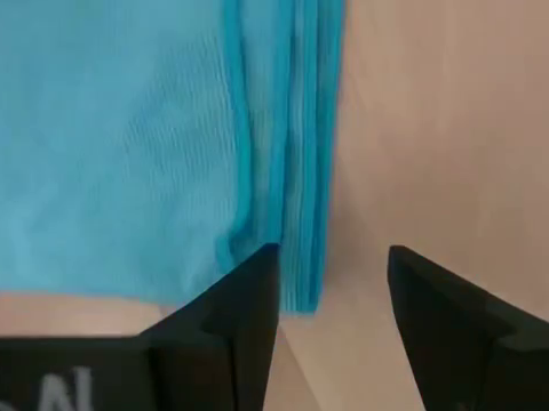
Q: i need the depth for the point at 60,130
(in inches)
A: 6.9
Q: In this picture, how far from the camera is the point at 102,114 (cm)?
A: 16.8
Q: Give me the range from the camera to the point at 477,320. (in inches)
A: 2.4
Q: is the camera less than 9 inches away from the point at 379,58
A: Yes.
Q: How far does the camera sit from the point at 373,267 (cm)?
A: 14.4
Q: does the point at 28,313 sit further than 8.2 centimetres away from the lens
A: Yes.
